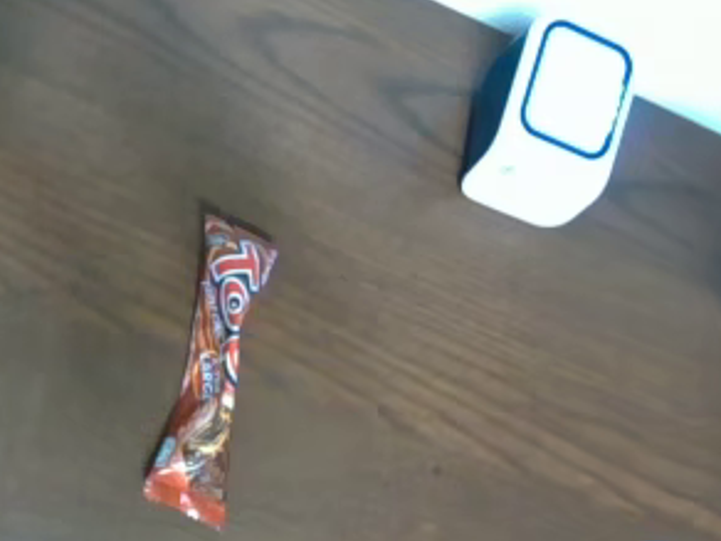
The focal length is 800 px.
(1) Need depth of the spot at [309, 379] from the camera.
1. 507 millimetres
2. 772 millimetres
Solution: 1. 507 millimetres
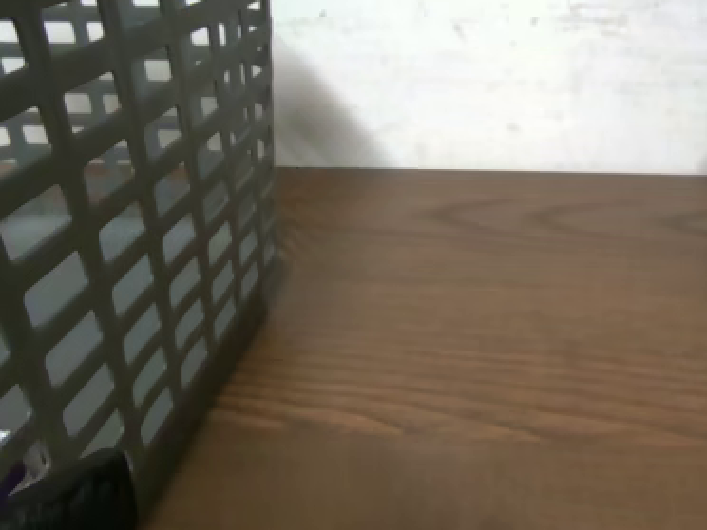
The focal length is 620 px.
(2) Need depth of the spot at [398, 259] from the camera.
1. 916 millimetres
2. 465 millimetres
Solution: 2. 465 millimetres
